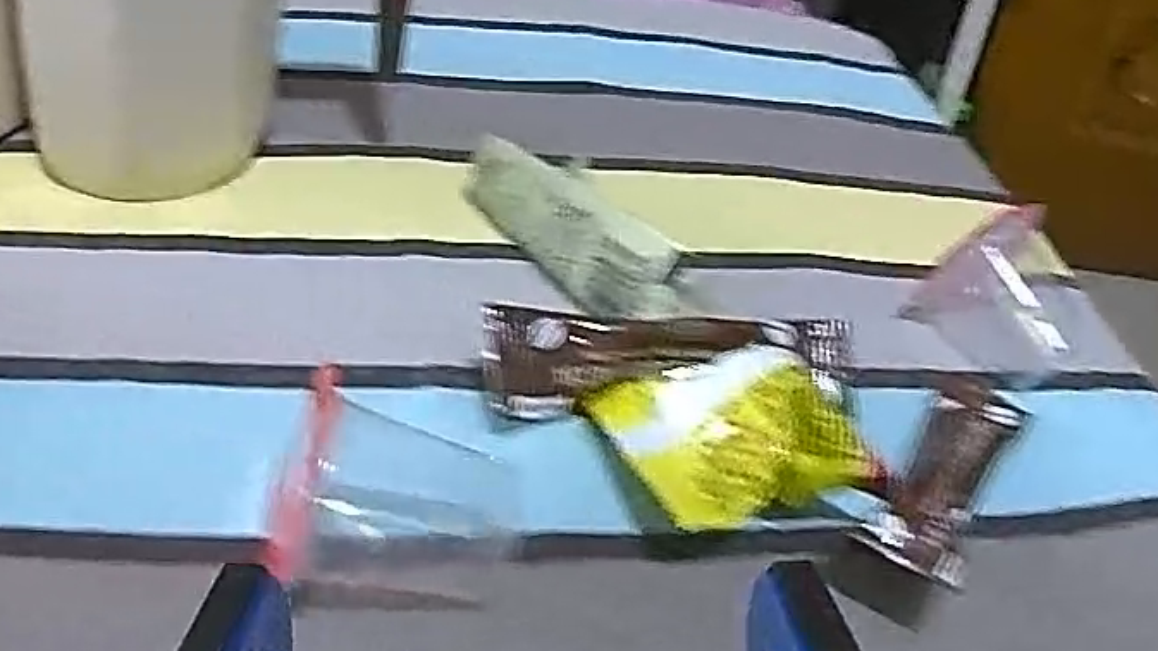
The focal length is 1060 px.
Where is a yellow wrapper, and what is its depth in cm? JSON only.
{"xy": [744, 436], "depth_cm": 21.4}
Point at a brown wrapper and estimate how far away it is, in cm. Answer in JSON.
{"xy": [542, 357], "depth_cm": 24.0}
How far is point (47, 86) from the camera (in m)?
0.268
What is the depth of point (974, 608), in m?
0.215
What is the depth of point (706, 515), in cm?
20.6
